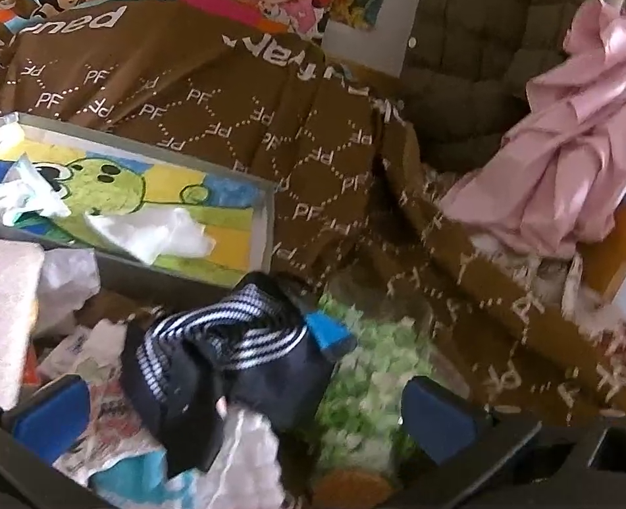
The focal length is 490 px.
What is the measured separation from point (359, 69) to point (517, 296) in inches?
34.56

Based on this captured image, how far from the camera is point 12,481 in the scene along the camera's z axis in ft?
0.181

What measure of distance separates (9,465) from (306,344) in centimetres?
22.2

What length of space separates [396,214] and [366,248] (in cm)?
13.4

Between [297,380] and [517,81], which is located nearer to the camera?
[297,380]

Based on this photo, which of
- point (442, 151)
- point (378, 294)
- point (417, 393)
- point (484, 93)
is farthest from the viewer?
point (442, 151)

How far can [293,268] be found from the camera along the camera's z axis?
470mm

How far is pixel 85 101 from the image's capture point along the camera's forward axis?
60.0 centimetres

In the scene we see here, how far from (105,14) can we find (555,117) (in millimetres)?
723

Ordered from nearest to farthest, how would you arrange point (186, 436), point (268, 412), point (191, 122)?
1. point (186, 436)
2. point (268, 412)
3. point (191, 122)

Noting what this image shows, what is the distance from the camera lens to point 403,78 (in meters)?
0.929

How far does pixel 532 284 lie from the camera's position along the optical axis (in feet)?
1.607

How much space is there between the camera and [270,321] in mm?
283

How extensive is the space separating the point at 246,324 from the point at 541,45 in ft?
2.232

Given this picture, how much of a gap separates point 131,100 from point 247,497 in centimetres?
57.3

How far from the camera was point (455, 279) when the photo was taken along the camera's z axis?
47.0 centimetres

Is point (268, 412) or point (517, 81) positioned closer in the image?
point (268, 412)

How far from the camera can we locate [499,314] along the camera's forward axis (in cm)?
40.0

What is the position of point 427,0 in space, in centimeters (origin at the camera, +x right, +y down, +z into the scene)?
(24.8, -51.3, 88.2)

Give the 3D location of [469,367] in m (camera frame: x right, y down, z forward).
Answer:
(0.135, 0.094, 0.393)

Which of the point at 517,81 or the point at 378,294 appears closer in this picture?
the point at 378,294

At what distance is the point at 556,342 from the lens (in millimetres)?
347

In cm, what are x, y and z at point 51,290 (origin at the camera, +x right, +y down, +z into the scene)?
(-19.8, 2.8, 33.3)
